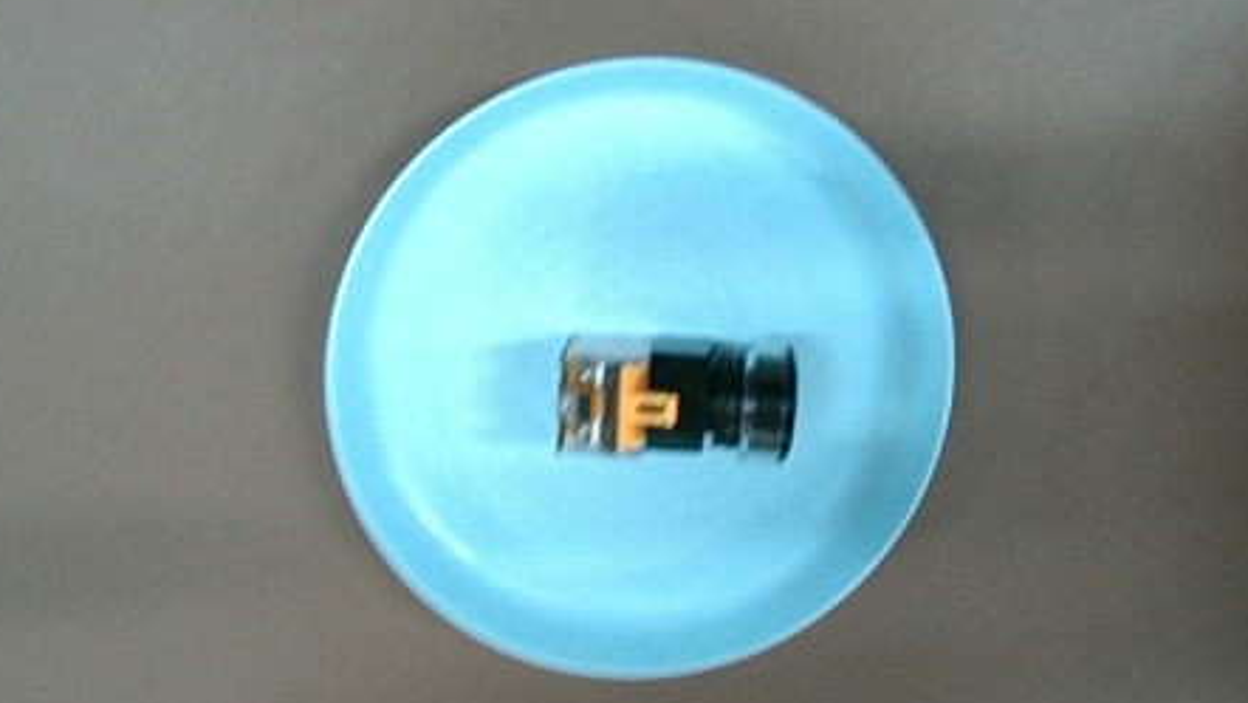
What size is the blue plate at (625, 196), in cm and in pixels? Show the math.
Physical size ≈ 18.6 cm
Opposite edges: (326, 368), (952, 368)
Apparent size = 952 − 326 = 626 px
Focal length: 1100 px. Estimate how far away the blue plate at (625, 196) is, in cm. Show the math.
Depth = focal length × physical size ÷ apparent size = 1100 × 18.6 ÷ 626 = 32.7 cm
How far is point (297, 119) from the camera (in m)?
0.312
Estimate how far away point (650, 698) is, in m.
0.372
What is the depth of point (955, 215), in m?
0.341
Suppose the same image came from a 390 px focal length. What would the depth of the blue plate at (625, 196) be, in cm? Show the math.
Depth = focal length × physical size ÷ apparent size = 390 × 18.6 ÷ 626 = 11.6 cm
